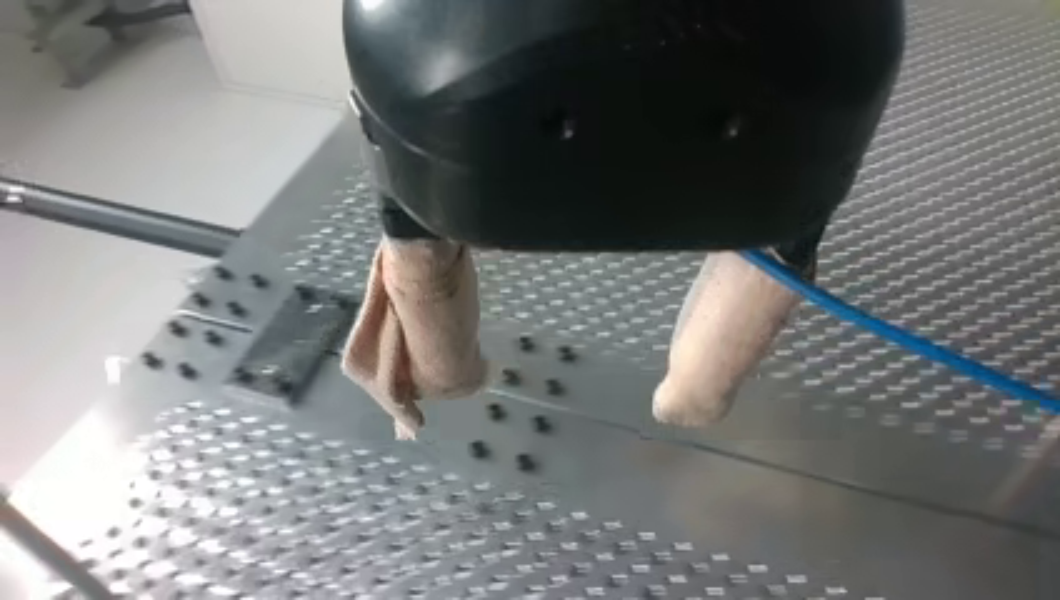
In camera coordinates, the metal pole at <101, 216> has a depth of 67.8 centimeters.
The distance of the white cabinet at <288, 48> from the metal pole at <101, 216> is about 129.3 centimeters.
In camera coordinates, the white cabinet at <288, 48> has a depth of 182.4 centimeters.
